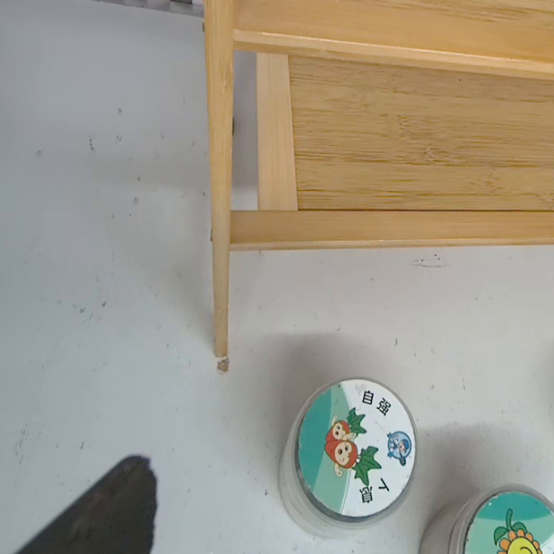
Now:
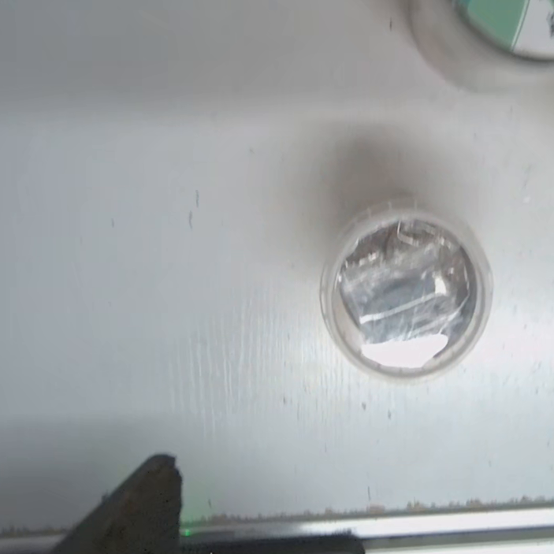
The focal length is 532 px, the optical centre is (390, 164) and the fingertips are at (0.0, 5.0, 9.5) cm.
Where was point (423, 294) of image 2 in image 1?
out of view
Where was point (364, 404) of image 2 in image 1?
out of view
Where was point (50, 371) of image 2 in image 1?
out of view
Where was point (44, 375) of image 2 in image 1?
out of view
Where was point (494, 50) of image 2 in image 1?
[329, 516]
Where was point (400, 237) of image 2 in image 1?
out of view
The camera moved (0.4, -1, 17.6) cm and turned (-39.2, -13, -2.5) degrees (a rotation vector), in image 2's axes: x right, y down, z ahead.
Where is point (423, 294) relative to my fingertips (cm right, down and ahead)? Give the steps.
Match in image 1: out of view, so can't triangulate
Depth by eye ≈ 21.4 cm
Right of the camera ≈ 1.3 cm
Down from the camera ≈ 4.9 cm
Offset = (right, down, depth) - fingertips = (1.3, 4.9, 21.4) - (0.0, 5.0, 9.5) = (1.3, -0.1, 11.9) cm
Would the fingertips close on that exact spot? no
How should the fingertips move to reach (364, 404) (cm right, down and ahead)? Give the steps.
Match in image 1: out of view, so can't triangulate
Depth by eye ≈ 27.7 cm
Right of the camera ≈ -1.4 cm
Down from the camera ≈ 11.7 cm
Offset = (right, down, depth) - fingertips = (-1.4, 11.7, 27.7) - (0.0, 5.0, 9.5) = (-1.4, 6.7, 18.2) cm
Would the fingertips close on that exact spot? no
